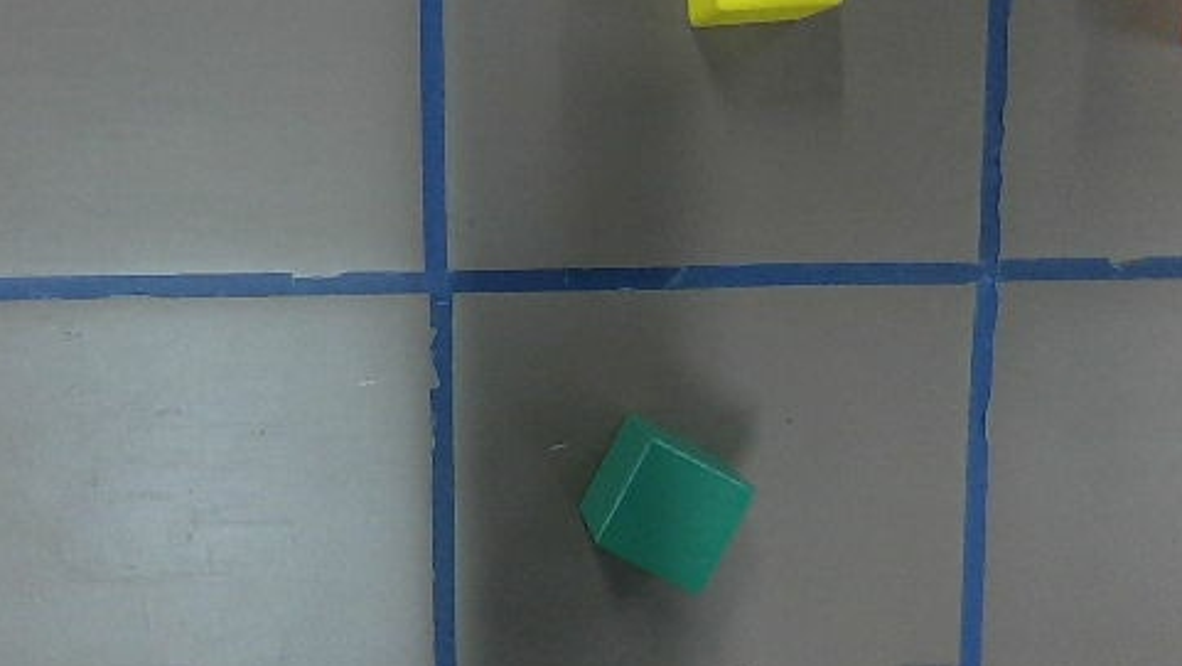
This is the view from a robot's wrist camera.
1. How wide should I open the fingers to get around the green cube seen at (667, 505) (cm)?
Just about 6.3cm.
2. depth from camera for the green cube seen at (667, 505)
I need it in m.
Estimated at 0.455m.
